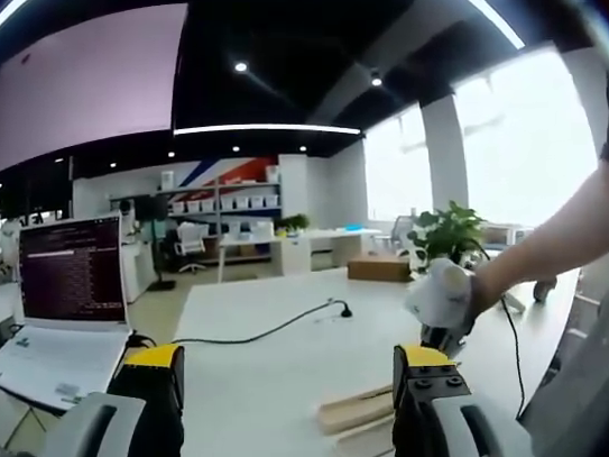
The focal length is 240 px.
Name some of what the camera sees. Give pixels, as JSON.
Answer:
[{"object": "laptop", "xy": [63, 303]}]

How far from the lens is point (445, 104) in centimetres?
248.0

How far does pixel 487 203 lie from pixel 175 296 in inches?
173.66

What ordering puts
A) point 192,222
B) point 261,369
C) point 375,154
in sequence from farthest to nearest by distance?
point 192,222, point 375,154, point 261,369

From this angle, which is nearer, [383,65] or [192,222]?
[383,65]

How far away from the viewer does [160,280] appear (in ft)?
11.999

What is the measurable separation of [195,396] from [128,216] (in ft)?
14.903

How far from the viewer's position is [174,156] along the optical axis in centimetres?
532.0

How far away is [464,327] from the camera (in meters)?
0.228

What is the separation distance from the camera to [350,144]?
17.586 feet

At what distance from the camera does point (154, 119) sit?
1.120ft

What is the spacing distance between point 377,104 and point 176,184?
16.171 feet

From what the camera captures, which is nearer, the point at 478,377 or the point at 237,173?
the point at 478,377

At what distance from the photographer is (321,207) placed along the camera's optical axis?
5999 millimetres

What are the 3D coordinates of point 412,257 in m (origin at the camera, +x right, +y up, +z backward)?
(0.512, -0.134, -1.041)

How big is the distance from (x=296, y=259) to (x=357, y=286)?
2186 mm

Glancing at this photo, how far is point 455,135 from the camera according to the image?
95.58 inches

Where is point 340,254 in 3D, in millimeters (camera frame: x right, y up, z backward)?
(605, -432, -3964)
